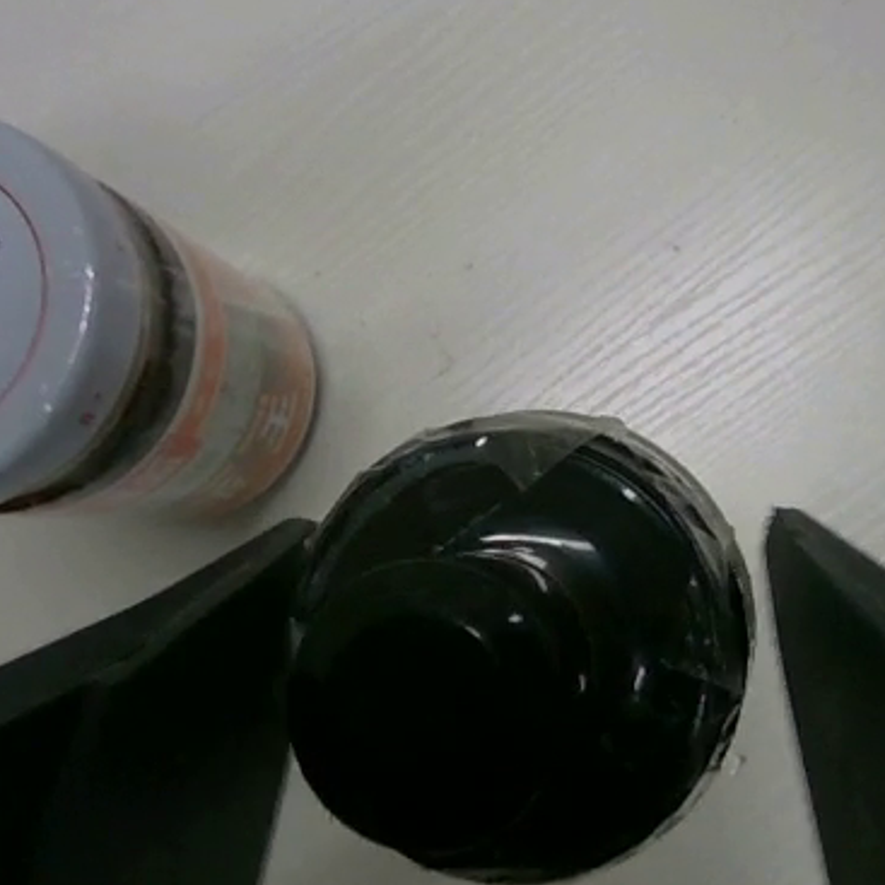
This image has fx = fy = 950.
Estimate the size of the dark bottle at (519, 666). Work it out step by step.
Real size ≈ 5.1 cm
Edges: (488, 881), (557, 416)
Size in the image = √((557 − 488)² + (881 − 416)²) = 470 px
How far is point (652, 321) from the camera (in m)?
0.228
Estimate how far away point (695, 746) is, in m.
0.101
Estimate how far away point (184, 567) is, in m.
0.228
